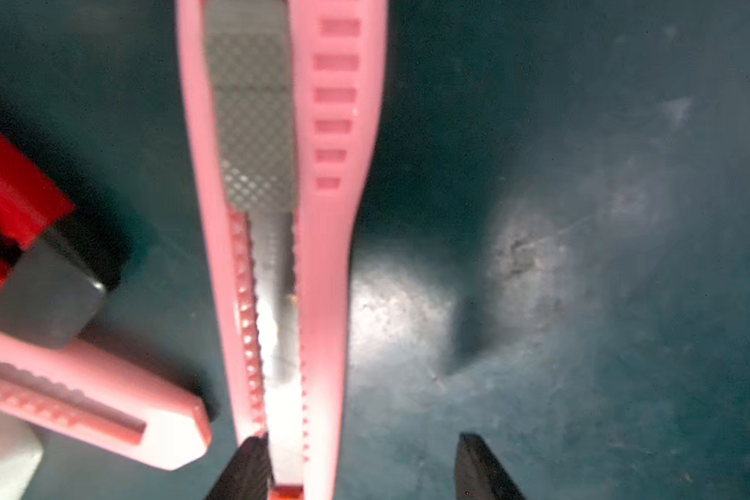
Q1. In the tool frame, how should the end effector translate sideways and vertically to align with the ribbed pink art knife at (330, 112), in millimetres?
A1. left 4 mm, then up 71 mm

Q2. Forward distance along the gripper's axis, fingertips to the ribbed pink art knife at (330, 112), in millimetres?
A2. 10 mm

